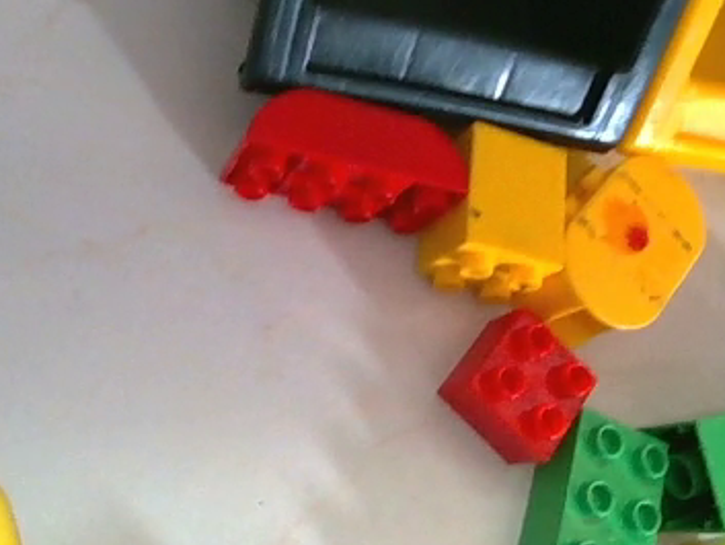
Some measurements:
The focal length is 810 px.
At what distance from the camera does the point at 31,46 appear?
Looks like 21.9 cm.
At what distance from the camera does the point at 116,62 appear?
Looks like 22.7 cm.
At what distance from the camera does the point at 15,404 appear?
Looks like 19.5 cm.
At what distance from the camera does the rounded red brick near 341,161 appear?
Looks like 21.1 cm.
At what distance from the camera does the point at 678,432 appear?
Looks like 24.7 cm.
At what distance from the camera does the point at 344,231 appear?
Looks like 24.1 cm.
